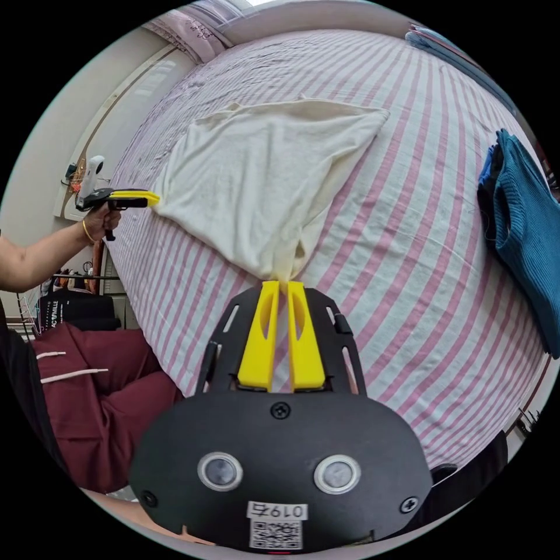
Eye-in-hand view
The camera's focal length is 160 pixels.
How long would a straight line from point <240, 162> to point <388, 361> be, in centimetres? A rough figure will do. About 35 centimetres.
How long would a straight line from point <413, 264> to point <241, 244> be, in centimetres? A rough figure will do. About 20 centimetres.
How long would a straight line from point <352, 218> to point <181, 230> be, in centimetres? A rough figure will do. About 29 centimetres.
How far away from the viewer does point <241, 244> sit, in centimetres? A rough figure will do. 20 centimetres from the camera.
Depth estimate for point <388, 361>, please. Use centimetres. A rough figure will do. Estimated at 14 centimetres.
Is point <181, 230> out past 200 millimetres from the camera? yes
